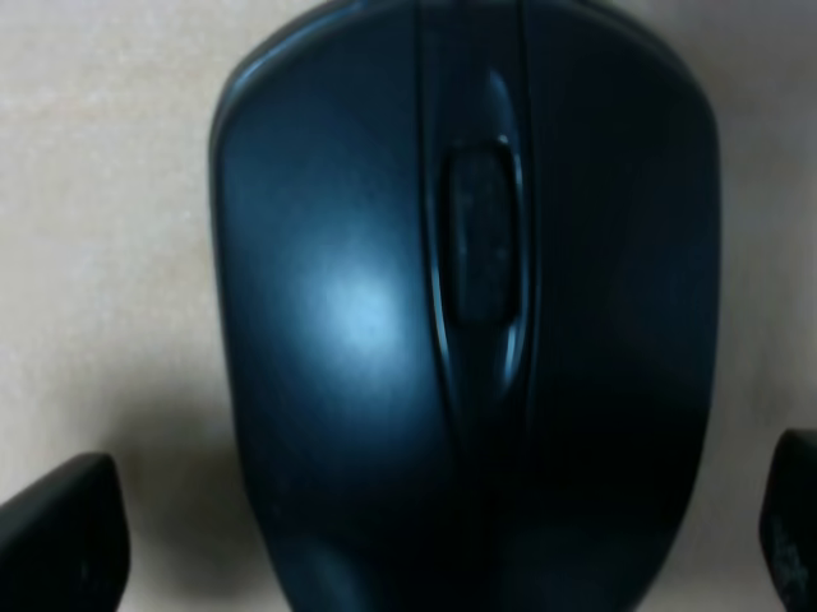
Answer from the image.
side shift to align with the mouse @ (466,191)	right: 0.2 centimeters
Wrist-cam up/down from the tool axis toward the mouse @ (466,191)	up
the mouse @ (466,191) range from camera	8.2 centimeters
